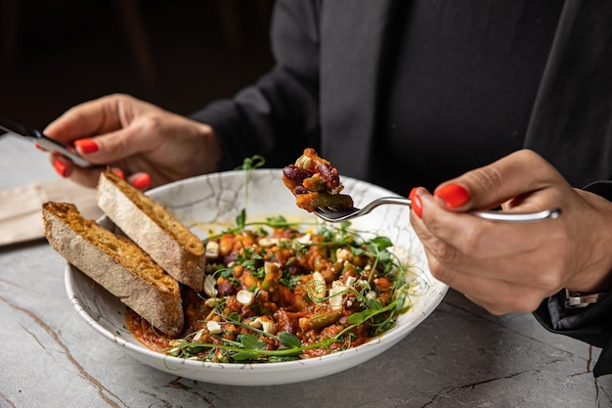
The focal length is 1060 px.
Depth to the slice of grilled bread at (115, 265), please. Roughly 67.5 cm.
